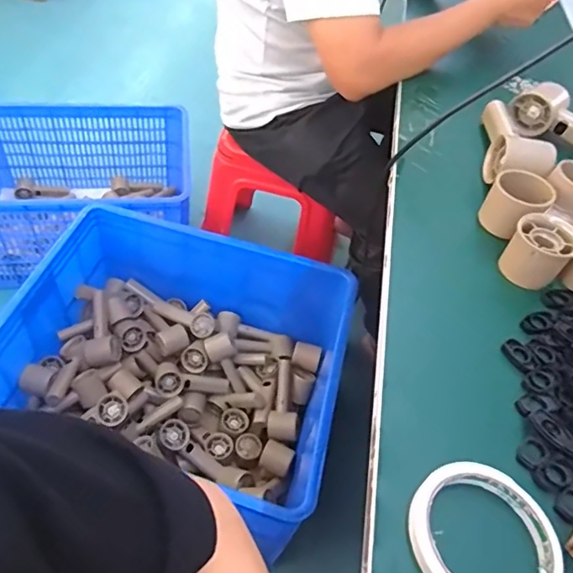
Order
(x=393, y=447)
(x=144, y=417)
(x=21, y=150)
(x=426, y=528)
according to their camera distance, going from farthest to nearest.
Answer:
(x=21, y=150), (x=144, y=417), (x=393, y=447), (x=426, y=528)

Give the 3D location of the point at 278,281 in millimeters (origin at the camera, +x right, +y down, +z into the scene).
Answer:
(-21, -13, 1101)

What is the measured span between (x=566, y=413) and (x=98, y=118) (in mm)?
1229

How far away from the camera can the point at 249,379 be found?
1084 millimetres

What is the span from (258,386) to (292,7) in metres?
0.71

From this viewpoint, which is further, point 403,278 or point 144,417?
point 144,417

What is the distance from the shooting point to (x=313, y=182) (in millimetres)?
935

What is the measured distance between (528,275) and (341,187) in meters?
0.45

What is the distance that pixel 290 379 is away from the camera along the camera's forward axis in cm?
105.3

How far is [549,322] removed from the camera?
1.632ft

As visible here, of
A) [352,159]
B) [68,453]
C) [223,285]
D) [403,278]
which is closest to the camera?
[68,453]

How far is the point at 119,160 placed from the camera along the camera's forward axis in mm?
1382

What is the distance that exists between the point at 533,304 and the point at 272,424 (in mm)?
621

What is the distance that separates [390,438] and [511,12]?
66.9 centimetres

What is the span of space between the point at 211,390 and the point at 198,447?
121 mm

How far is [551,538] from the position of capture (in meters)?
0.37

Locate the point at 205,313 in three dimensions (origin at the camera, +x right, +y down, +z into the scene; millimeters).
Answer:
(-178, 58, 1093)

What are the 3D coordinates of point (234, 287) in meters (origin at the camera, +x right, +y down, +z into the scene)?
(-0.122, 0.002, 1.165)

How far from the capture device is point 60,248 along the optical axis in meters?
0.93

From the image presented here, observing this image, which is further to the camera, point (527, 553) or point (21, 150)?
point (21, 150)

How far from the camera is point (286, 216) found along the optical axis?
158.2 centimetres

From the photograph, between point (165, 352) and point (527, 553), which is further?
point (165, 352)

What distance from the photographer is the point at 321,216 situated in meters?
1.13
